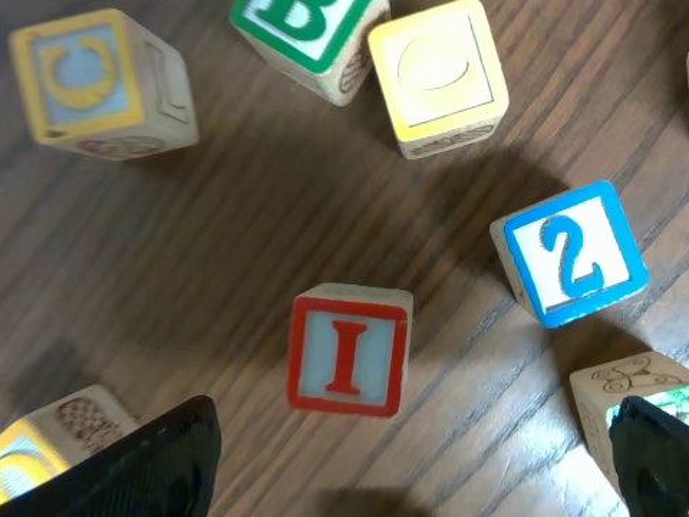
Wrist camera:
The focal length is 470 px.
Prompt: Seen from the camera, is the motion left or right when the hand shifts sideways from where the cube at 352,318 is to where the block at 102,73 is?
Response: left

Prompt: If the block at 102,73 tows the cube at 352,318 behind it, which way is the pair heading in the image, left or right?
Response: left

